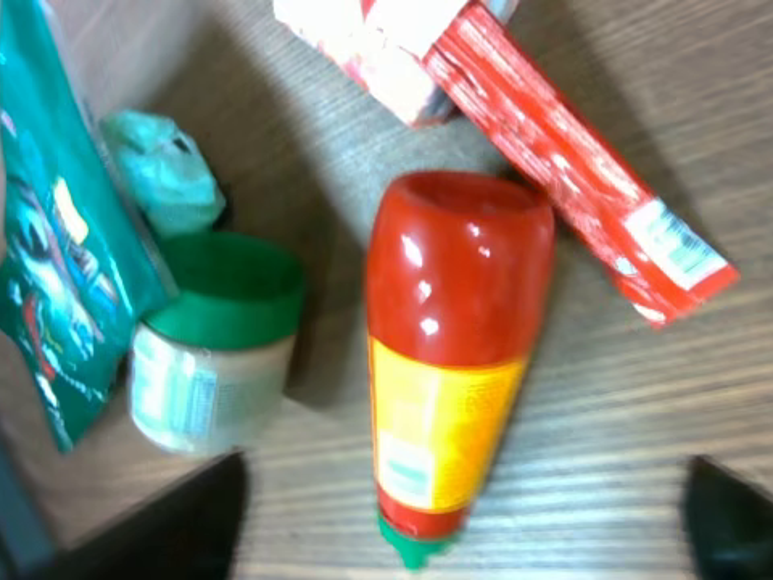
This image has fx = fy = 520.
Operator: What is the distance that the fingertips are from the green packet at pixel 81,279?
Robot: Around 19.9 cm, I'd say.
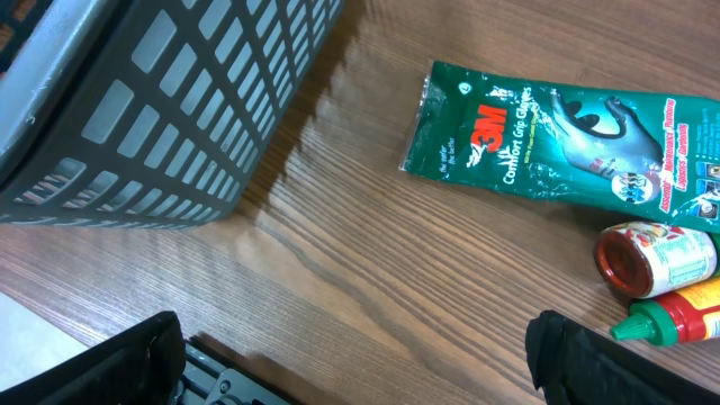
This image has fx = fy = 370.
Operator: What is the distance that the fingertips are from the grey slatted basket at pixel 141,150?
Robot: Around 15.3 cm, I'd say.
